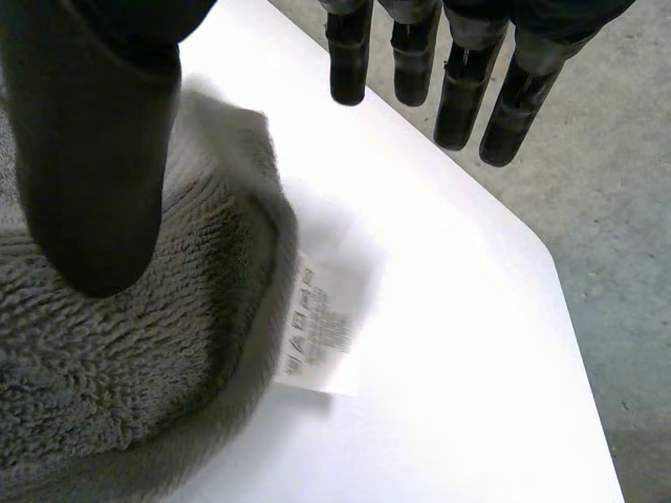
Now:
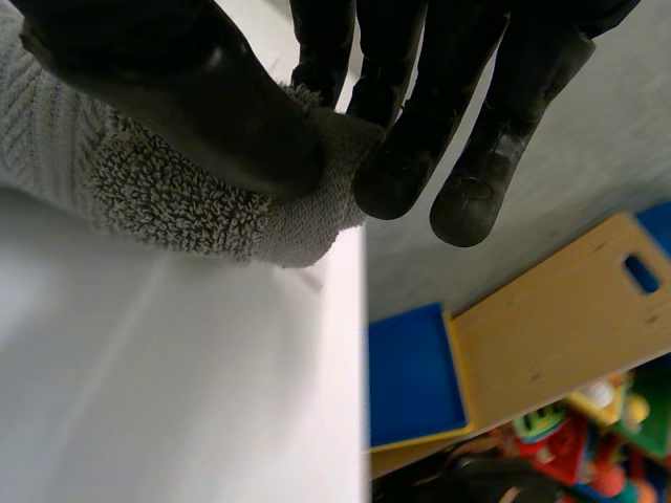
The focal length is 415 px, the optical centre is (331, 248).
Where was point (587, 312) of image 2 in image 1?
out of view
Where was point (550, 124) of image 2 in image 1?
out of view
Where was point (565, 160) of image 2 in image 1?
out of view
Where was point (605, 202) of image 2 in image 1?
out of view
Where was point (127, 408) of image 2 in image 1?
out of view
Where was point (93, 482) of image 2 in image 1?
out of view
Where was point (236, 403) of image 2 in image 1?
out of view
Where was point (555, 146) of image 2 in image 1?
out of view
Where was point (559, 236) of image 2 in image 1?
out of view
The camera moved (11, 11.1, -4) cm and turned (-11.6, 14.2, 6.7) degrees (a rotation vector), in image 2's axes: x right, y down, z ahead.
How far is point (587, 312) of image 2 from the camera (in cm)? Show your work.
Match in image 1: out of view, so can't triangulate
Depth: about 76.1 cm
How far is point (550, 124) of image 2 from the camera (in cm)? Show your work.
Match in image 1: out of view, so can't triangulate
Depth: about 70.6 cm
